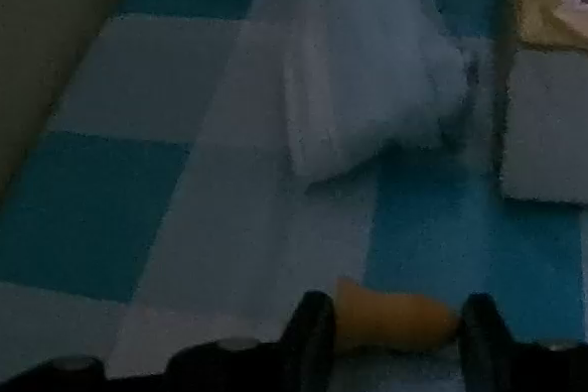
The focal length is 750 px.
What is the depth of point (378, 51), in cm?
19.3
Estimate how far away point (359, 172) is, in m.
0.203
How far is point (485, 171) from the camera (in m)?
0.204
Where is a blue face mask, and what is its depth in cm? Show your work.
Location: (377, 72)
Endpoints: (284, 64), (440, 16)
Size in pixels = √((440 - 284)² + (64 - 16)²) = 163 px
Physical size ≈ 4.4 cm
Distance = focal length · physical size / size in pixels = 750 · 4.4 / 163 = 20.2 cm
